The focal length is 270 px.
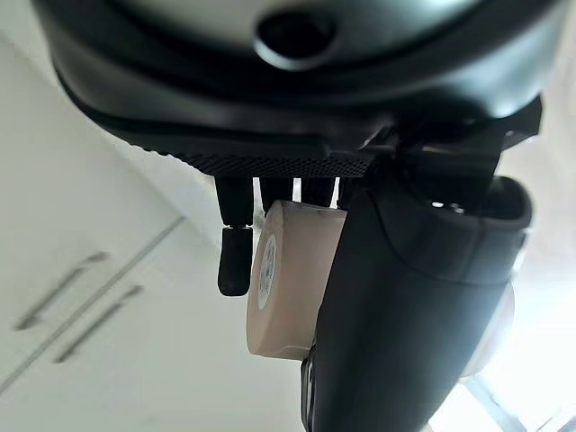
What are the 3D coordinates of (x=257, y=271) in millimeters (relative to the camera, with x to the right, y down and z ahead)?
(-20, 20, 125)

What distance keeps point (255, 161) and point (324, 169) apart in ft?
0.08

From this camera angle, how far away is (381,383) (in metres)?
0.07

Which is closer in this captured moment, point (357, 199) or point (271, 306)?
point (357, 199)

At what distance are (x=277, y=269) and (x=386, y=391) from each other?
49 mm

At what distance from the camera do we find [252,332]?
11.4cm

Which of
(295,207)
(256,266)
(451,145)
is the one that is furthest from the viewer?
(256,266)

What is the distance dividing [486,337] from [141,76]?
0.12 metres

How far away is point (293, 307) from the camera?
9.6cm

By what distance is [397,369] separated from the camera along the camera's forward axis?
0.07m

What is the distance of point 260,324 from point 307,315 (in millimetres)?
21

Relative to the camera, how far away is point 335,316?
0.08m

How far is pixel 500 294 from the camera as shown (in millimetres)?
61

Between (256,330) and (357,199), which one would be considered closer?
(357,199)

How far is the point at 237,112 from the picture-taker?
0.05 m

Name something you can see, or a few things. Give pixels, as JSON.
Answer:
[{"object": "cup", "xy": [290, 278]}]

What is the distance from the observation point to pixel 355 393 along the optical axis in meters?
0.07

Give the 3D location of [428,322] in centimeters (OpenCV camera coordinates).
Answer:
(2.9, 2.2, 6.2)
